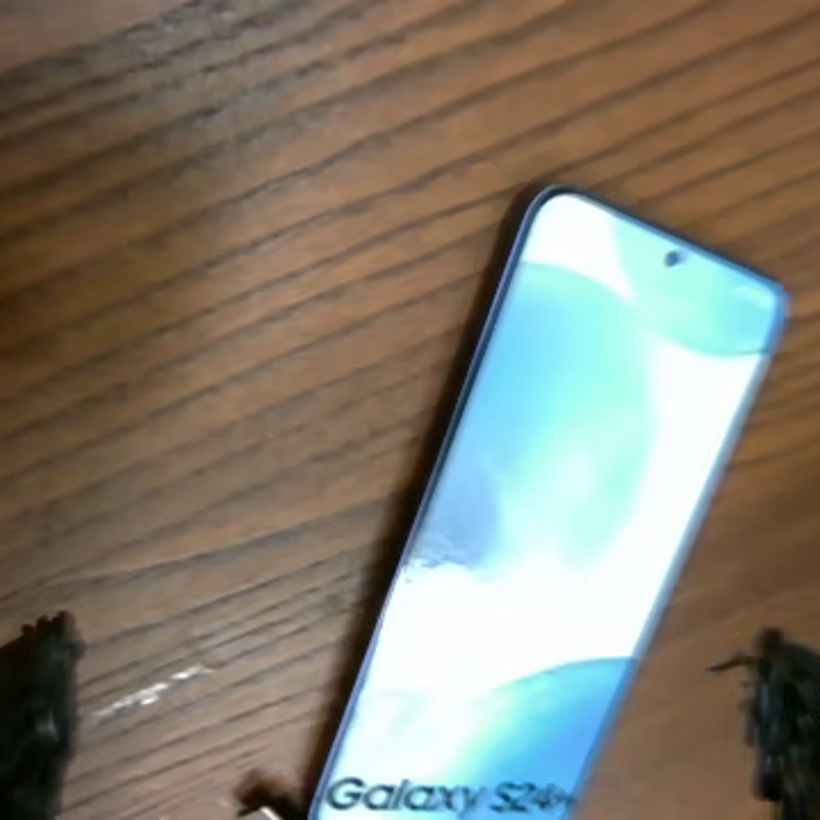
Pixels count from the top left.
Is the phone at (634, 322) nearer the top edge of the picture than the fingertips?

yes

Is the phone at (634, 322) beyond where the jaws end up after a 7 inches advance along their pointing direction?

no

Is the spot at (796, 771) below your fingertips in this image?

yes

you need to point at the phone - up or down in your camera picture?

up

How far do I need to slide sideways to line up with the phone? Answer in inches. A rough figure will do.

right by 2 inches

